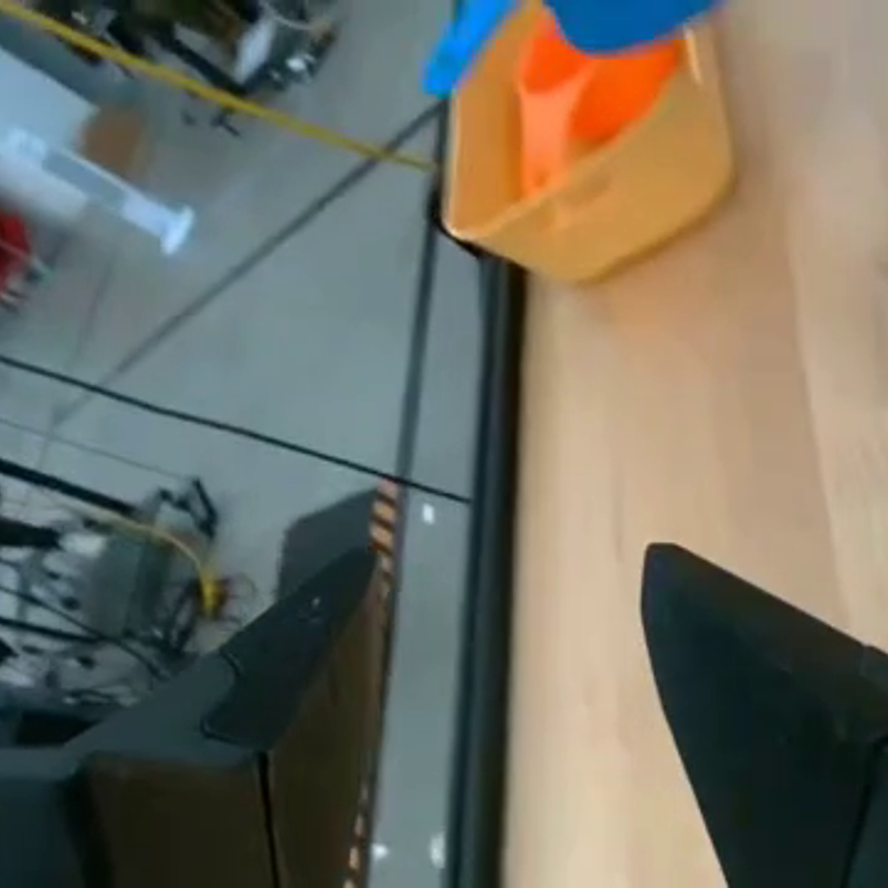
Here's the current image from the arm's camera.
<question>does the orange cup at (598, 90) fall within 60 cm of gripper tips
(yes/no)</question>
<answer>Yes.</answer>
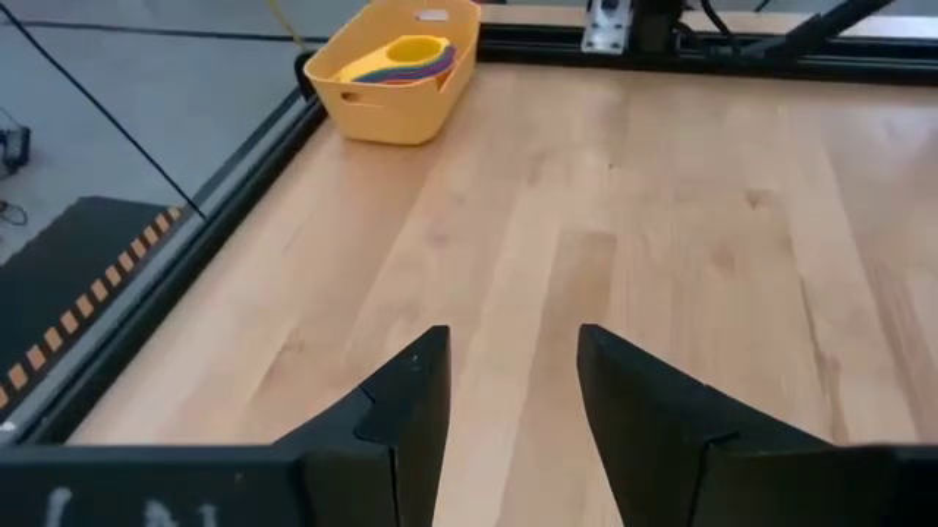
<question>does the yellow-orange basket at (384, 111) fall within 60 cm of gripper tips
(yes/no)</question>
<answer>Yes.</answer>
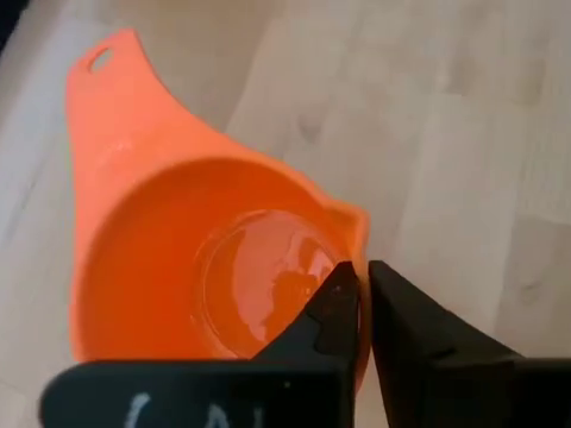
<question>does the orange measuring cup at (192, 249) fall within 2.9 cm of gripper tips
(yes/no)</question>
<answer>No.</answer>
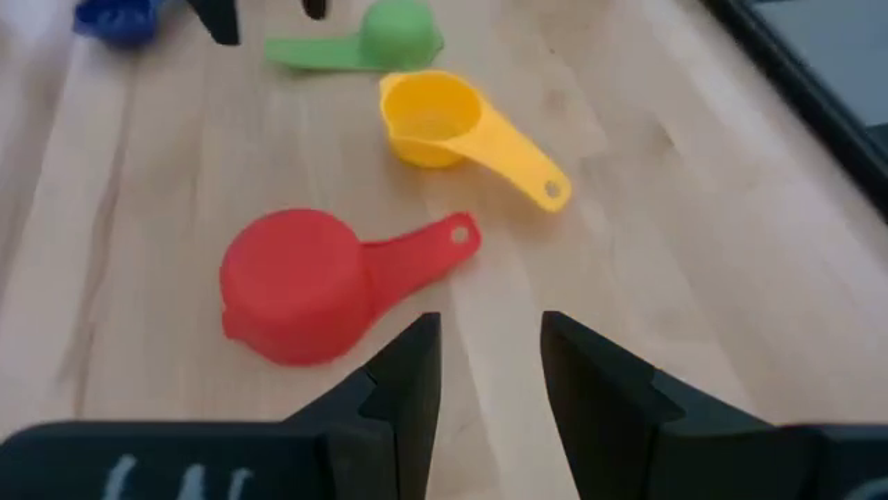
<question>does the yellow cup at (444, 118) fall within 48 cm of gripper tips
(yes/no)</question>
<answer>Yes.</answer>
